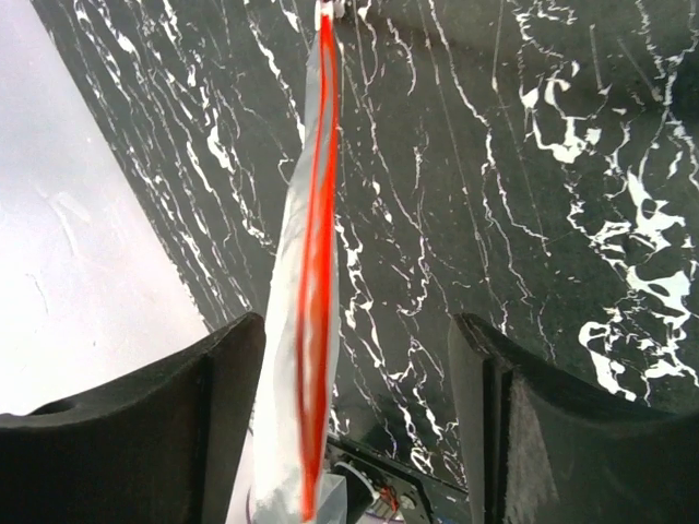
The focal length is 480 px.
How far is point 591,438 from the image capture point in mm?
54

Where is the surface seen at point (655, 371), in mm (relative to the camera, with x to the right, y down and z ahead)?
(163, 59, 240)

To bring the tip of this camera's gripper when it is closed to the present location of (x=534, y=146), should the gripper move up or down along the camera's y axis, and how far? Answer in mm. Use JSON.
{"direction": "up", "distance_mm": 76}

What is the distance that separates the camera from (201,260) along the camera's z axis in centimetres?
59.6

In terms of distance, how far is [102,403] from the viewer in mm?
79

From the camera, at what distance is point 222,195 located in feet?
1.555

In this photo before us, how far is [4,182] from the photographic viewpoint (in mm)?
581

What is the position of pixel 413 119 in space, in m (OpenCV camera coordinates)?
(0.037, -0.082, 0.271)

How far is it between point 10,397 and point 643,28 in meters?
0.724

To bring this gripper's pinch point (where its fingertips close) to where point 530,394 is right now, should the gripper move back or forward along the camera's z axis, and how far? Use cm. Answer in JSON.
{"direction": "back", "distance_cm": 7.1}

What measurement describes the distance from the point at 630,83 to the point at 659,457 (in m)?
0.188

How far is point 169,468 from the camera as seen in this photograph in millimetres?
83

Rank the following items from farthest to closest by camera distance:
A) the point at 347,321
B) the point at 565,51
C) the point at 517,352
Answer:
the point at 347,321 → the point at 565,51 → the point at 517,352

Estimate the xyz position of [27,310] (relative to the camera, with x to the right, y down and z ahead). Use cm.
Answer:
(-39.4, 6.0, 60.4)

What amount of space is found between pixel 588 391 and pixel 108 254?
685 millimetres

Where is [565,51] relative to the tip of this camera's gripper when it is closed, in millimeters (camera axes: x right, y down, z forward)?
(91, -109, 48)

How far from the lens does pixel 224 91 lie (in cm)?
38.5

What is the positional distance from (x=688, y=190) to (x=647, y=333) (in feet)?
0.267

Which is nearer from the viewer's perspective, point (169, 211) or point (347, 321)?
point (347, 321)

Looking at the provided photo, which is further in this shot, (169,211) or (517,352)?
(169,211)

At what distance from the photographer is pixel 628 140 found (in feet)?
0.645

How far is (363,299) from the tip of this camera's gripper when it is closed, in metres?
0.247

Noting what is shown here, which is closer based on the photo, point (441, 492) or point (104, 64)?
point (441, 492)

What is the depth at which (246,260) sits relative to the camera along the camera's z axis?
0.510 m

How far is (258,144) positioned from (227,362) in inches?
11.86

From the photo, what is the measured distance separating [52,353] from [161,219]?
0.221 metres

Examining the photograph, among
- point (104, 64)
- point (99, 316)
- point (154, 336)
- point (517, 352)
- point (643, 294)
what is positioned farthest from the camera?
point (154, 336)
